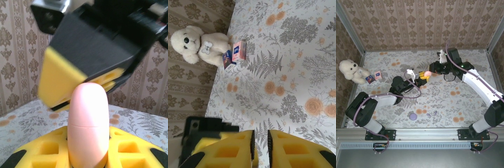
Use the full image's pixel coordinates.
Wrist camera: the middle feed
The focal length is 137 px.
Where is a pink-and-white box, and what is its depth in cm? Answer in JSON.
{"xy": [239, 50], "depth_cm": 52.1}
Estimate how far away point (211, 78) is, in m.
0.738
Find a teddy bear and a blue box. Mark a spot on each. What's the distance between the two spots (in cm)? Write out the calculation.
Teddy bear: at (199, 43), depth: about 55.6 cm
Blue box: at (227, 60), depth: about 56.9 cm
Difference in the image plane: about 13.2 cm
Depth difference = 56.9 - 55.6 = 1.3 cm
Straight-line distance = sqrt(difference in the image plane^2 + depth difference^2) = sqrt(13.2^2 + 1.3^2) = 13.3 cm
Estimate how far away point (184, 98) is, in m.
0.664
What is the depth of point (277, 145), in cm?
6.8
